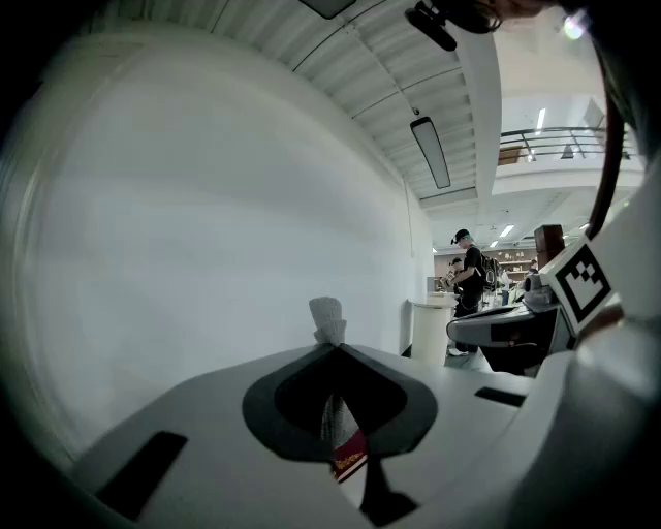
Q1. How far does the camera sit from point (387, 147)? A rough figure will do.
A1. 5 feet

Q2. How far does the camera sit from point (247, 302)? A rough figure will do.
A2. 2 feet

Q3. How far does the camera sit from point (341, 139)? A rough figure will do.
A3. 3 feet

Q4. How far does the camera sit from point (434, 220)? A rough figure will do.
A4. 12 feet

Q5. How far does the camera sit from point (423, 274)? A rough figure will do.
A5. 8 feet

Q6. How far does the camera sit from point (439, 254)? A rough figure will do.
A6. 19 feet

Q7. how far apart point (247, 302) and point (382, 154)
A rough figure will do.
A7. 7 feet

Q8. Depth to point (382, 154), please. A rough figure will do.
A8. 5 feet

